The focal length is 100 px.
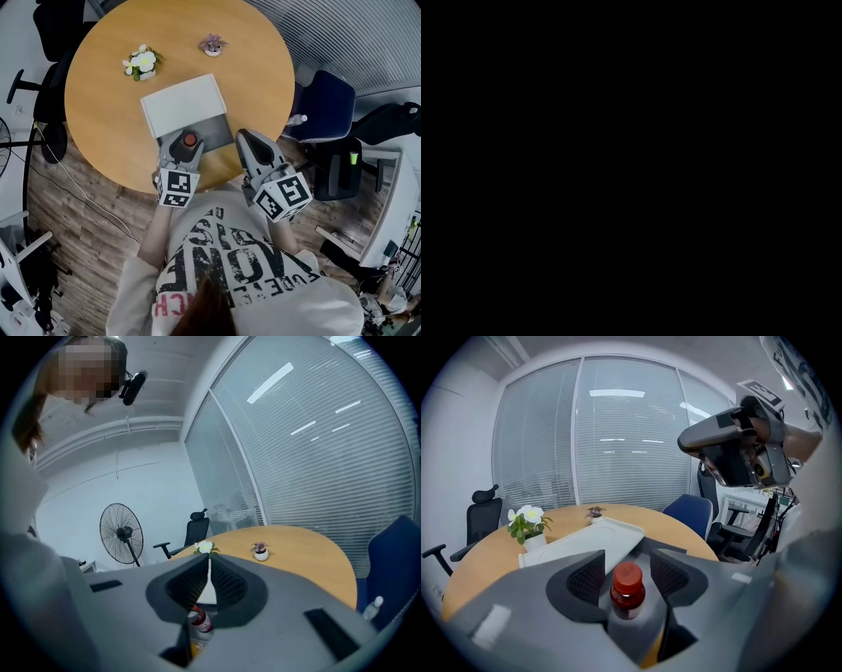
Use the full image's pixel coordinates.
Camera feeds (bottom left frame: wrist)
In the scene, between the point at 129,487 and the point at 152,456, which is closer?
the point at 129,487

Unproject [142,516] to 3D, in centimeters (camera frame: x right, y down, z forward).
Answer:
(-114.8, 18.8, 143.7)

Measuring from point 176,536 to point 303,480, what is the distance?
1.768m

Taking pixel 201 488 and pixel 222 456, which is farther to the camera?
pixel 201 488

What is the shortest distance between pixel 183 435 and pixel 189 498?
1.272 meters

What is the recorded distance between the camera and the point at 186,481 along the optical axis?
1.800m

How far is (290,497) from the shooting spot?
0.576m

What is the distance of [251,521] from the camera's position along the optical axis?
3.077 feet

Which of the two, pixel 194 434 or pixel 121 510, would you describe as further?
pixel 194 434

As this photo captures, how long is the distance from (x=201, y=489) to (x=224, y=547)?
118.0cm

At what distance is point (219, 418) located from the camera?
87.3cm

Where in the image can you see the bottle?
(199, 619)

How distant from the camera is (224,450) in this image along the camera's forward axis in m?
0.968

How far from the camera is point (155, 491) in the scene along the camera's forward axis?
5.146 ft

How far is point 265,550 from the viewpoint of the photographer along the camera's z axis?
388 mm

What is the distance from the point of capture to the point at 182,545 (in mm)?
1616

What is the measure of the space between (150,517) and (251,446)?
5.551 feet

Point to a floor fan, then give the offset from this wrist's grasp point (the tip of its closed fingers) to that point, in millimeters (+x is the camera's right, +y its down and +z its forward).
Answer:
(121, 531), offset (-1157, 288, 884)

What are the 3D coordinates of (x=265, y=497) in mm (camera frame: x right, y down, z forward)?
(430, -57, 745)
